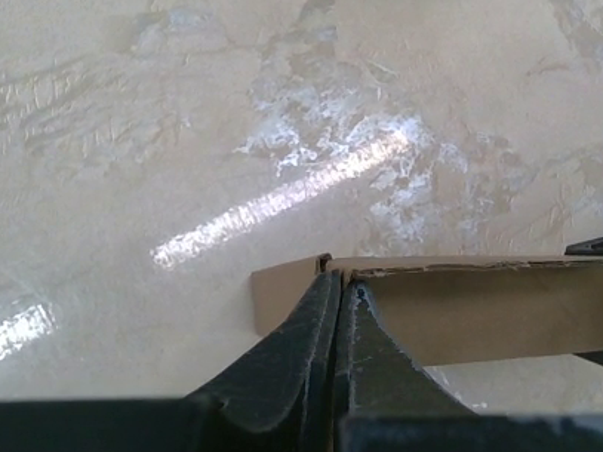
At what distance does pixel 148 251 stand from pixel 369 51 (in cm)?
16.3

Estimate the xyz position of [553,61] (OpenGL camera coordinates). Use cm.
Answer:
(16.2, 10.6, -35.0)

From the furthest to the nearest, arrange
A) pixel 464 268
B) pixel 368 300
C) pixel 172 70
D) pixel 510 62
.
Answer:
1. pixel 510 62
2. pixel 172 70
3. pixel 464 268
4. pixel 368 300

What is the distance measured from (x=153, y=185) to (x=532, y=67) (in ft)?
0.78

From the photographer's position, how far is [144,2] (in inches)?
12.01

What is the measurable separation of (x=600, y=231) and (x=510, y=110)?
9.4 cm

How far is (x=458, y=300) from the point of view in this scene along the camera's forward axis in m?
0.16

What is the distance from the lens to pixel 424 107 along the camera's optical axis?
0.33 metres

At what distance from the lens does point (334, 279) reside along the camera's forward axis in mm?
142

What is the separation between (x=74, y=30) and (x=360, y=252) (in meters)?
0.18

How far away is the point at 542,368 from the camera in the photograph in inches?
12.35

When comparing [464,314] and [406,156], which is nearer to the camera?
[464,314]

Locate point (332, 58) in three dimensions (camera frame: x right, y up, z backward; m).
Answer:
(0.018, 0.094, -0.320)

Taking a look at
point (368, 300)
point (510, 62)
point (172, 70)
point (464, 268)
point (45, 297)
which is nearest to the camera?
point (368, 300)

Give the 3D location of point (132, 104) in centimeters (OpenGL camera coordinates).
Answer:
(-8.3, 6.0, -29.5)

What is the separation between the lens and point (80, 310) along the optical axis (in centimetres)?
27.5

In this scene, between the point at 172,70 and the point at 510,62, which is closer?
the point at 172,70

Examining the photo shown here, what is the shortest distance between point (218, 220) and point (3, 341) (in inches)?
4.12

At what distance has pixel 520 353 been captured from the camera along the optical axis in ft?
0.56

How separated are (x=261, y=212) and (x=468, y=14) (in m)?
0.18

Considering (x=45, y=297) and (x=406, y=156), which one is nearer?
(x=45, y=297)

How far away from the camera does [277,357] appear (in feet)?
0.31

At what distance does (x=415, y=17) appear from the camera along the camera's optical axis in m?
0.34
